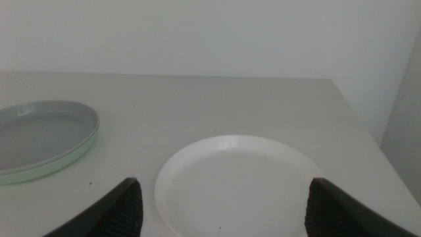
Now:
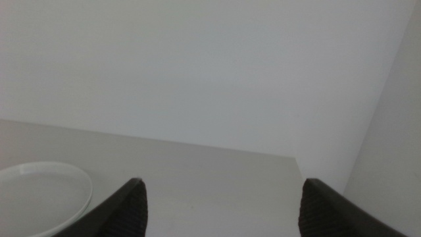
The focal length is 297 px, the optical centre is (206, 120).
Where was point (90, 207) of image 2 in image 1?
[97, 138]
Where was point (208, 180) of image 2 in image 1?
[232, 105]
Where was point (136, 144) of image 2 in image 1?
[146, 81]
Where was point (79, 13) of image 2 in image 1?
out of view
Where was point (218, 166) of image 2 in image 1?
[242, 92]
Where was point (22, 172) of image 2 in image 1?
[20, 113]
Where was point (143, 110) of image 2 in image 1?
[150, 41]
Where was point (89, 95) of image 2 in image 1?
[88, 32]
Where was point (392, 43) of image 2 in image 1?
out of view
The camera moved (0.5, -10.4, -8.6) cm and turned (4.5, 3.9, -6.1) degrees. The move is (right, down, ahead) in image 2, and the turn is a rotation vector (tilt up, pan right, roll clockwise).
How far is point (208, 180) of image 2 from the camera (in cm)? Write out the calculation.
Same point in image 1: (232, 105)
Lens distortion: small
Corrected for the turn = (232, 105) rotated by (-4.5, -3.9, 6.1) degrees = (212, 130)
Parallax in y = 130 - 180 = -50 px
Pixels from centre = 130 - 120 = 10 px
Depth = (focal length × move down - pixels from centre × move ahead) / parallax = (297 × (-10.4) - 10 × (-8.6)) / (-50) = (-3088.8 - (-86)) / (-50) = -3002.8 / (-50) = 60.1 cm
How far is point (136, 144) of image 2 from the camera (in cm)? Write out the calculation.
Same point in image 1: (146, 81)
Lens distortion: small
Corrected for the turn = (146, 81) rotated by (-4.5, -3.9, 6.1) degrees = (129, 97)
Parallax in y = 97 - 144 = -47 px
Pixels from centre = 97 - 120 = -23 px
Depth = (focal length × move down - pixels from centre × move ahead) / parallax = (297 × (-10.4) - (-23) × (-8.6)) / (-47) = (-3088.8 - 197.8) / (-47) = -3286.6 / (-47) = 69.9 cm
